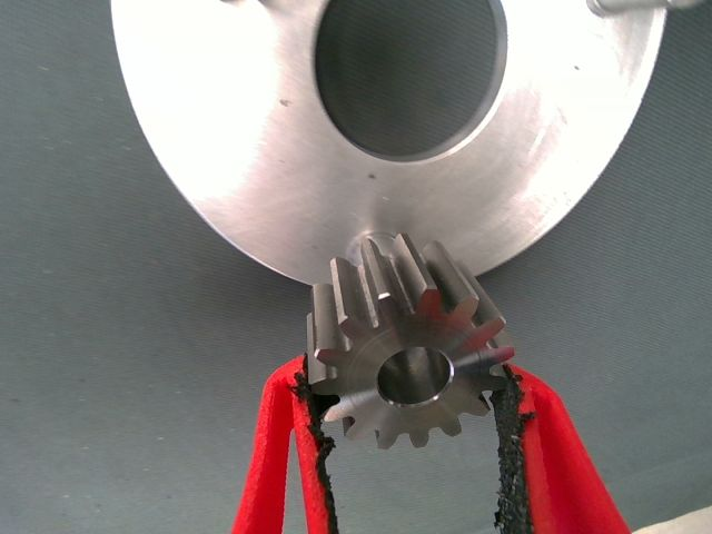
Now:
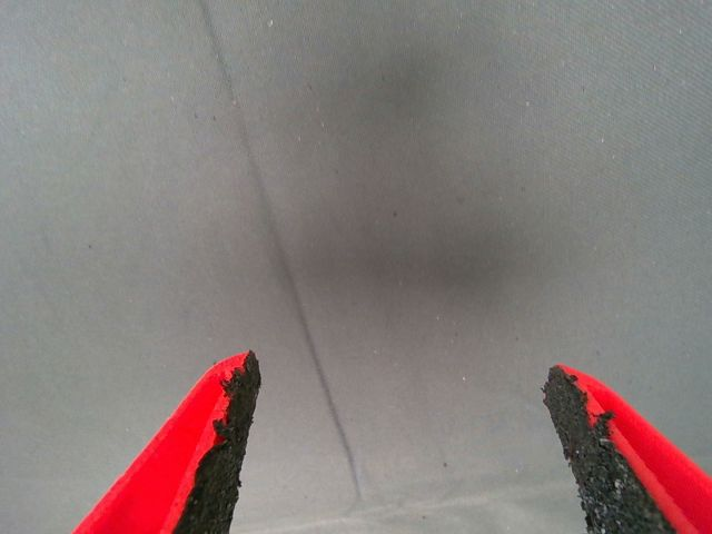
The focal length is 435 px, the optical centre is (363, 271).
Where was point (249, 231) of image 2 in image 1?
out of view
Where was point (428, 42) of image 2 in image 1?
out of view
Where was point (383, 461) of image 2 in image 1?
out of view
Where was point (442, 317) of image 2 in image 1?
[71, 493]
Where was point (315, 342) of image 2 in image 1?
out of view
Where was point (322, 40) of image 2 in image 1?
out of view
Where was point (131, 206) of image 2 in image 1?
out of view
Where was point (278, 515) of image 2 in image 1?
out of view
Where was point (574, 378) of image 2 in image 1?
on the gripper
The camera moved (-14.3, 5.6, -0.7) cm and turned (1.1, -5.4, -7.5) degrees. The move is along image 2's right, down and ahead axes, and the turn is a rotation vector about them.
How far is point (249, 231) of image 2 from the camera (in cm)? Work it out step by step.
Match in image 1: out of view, so can't triangulate
Depth by eye ≈ 16.3 cm
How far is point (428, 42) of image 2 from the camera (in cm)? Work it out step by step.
Match in image 1: out of view, so can't triangulate
Depth by eye ≈ 13.6 cm
